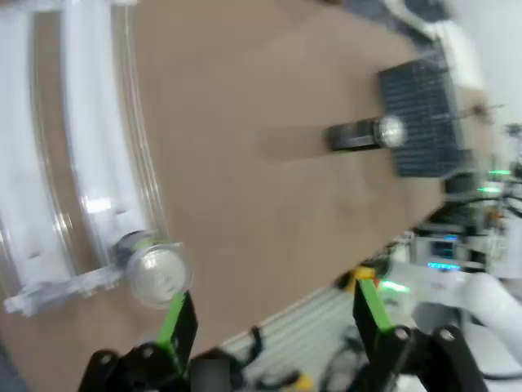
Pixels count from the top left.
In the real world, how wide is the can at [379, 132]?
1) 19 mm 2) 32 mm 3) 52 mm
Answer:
3) 52 mm
